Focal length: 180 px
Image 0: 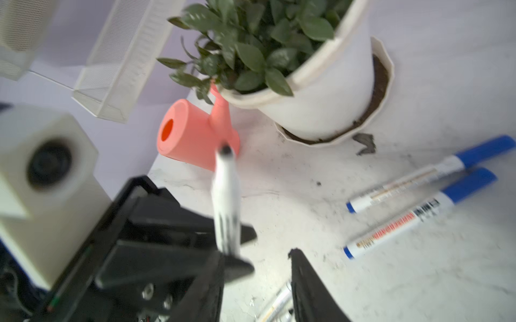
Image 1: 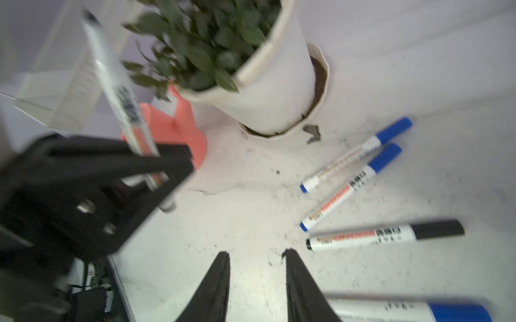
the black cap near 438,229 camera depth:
0.162 m
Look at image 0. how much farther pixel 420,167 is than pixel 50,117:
0.115 m
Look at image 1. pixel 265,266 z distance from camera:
0.244 m
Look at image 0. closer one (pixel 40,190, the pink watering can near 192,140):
Pixel 40,190
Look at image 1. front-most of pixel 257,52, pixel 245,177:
Pixel 257,52
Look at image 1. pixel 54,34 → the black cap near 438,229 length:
0.729 m
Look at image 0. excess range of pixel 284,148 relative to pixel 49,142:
0.223 m
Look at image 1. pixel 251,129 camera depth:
0.305 m
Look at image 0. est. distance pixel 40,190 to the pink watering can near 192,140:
0.216 m
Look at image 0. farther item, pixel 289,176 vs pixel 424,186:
Pixel 289,176
